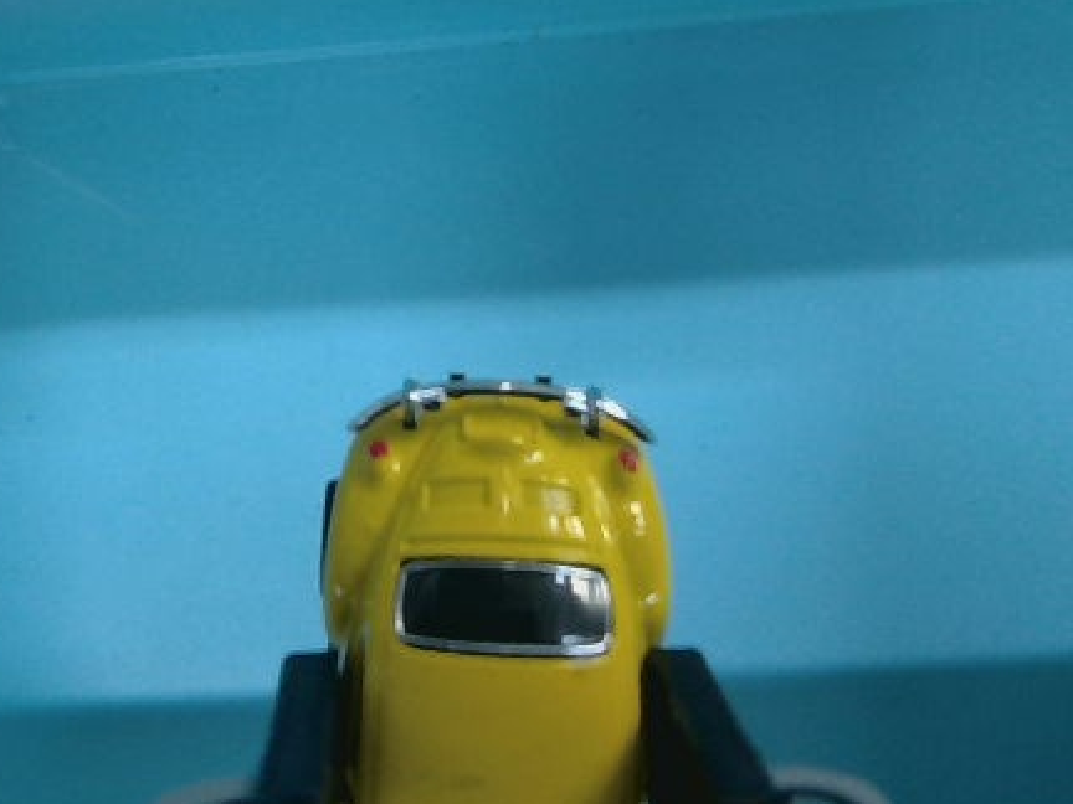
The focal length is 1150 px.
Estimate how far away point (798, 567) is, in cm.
27.6
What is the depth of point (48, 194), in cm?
27.3
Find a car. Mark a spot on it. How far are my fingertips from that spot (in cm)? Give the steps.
Where the fingertips would meet: at (492, 726), depth ≈ 16.0 cm
Car: at (495, 552), depth ≈ 13.8 cm
Forward = object depth - fingertip depth = 13.8 - 16.0 = -2.2 cm
Right of the fingertips ≈ -0.1 cm
Down from the fingertips ≈ -2.9 cm
Total distance = sqrt(forward^2 + right^2 + down^2) = sqrt((-2.2)^2 + (-0.1)^2 + (-2.9)^2) = 3.6 cm
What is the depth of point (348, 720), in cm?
14.2
